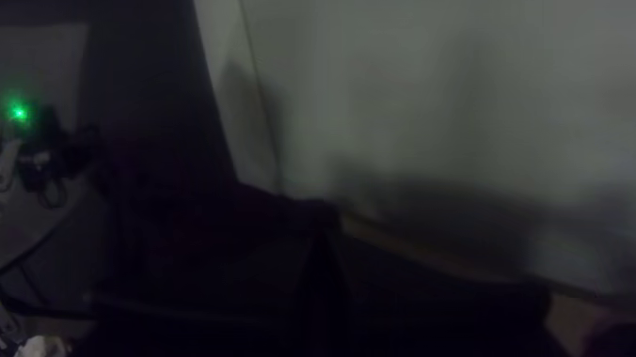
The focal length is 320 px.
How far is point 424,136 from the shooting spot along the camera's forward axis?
0.77 meters

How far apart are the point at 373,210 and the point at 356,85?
0.41 meters

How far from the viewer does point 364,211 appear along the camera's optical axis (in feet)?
3.54

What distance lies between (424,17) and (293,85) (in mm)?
563

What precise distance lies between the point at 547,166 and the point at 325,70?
668 mm

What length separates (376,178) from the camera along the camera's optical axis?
3.170ft

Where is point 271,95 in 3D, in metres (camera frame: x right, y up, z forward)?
(-0.179, 0.316, 1.199)

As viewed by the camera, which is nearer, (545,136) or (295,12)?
(545,136)

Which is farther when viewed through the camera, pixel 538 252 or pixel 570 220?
pixel 538 252

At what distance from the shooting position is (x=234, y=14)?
3.806 ft

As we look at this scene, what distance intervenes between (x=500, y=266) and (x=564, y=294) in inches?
10.11

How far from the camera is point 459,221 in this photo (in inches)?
31.16

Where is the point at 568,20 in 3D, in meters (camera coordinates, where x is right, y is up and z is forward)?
(0.444, 0.269, 0.389)

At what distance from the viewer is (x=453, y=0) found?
54.8 cm

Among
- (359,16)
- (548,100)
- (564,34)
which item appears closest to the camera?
(564,34)

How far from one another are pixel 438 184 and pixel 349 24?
0.48 meters

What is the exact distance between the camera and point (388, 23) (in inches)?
27.35

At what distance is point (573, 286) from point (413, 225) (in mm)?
508

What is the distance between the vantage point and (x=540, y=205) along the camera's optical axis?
59.2cm

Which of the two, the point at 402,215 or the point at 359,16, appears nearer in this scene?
the point at 359,16

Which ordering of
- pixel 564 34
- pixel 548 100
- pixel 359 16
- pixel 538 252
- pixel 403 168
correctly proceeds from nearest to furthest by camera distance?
pixel 564 34, pixel 548 100, pixel 538 252, pixel 359 16, pixel 403 168

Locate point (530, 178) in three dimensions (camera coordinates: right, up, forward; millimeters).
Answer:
(458, -10, 592)

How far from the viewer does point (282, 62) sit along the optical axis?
41.90 inches
